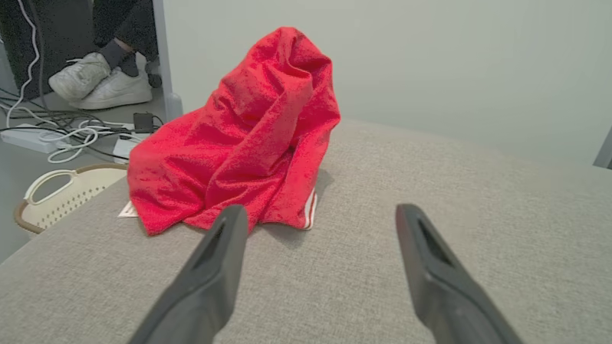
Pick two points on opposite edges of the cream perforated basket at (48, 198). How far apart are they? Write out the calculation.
Physical size ≈ 18.6 cm
Endpoints: (15, 221), (101, 164)
Size in pixels = √((101 - 15)² + (221 - 164)²) = 103 px
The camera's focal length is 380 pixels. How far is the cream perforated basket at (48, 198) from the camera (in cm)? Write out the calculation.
Depth = focal length × physical size / size in pixels = 380 × 18.6 / 103 = 68.6 cm
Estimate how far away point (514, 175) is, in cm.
39.5
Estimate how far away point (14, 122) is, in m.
1.140
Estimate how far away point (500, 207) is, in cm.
33.9
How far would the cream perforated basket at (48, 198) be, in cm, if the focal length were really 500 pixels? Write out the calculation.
Depth = focal length × physical size / size in pixels = 500 × 18.6 / 103 = 90.3 cm
